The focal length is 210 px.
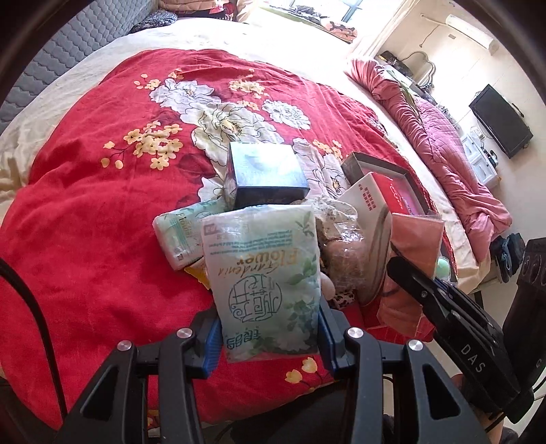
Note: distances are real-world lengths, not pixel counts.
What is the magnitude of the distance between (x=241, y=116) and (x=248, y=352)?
358mm

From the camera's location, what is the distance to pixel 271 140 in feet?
1.022

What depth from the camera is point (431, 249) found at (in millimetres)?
119

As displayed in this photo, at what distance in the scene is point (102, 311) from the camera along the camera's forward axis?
13.6cm

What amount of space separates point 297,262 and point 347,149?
0.403 metres

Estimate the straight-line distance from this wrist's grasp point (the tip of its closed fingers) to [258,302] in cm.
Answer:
4.1

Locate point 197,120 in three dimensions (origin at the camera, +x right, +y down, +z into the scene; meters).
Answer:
(-0.120, -0.193, 0.286)

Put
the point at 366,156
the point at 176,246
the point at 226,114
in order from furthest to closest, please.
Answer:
the point at 366,156 → the point at 226,114 → the point at 176,246

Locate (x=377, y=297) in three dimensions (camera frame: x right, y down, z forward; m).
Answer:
(0.124, 0.068, 0.215)

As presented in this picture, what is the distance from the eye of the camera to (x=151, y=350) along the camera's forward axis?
0.068m

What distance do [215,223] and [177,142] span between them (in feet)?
0.730

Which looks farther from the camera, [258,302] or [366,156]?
[366,156]

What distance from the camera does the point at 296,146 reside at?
0.322 metres

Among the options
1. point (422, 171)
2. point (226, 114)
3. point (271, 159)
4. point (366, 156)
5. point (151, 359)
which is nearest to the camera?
point (151, 359)

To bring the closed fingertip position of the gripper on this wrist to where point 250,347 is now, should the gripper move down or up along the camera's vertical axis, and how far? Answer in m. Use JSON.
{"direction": "down", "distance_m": 0.018}

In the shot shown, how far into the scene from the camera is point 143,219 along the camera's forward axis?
0.188 meters

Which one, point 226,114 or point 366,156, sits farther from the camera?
point 366,156

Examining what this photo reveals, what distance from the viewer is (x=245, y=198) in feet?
0.631

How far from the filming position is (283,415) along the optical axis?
16.8 cm

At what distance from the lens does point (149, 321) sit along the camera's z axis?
0.153 meters

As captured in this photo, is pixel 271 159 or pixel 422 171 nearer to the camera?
pixel 271 159

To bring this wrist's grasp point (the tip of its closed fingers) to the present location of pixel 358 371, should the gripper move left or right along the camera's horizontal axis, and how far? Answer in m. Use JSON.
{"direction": "right", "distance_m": 0.030}

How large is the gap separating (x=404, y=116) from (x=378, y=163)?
63.8 cm

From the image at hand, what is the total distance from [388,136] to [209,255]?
0.768 meters

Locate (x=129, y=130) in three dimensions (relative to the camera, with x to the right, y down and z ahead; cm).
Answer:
(-20.6, -15.8, 22.3)

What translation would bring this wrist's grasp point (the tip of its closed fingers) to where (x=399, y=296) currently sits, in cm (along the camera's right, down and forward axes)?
(10.1, 1.0, 0.8)

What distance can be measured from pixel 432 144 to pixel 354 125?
19.93 inches
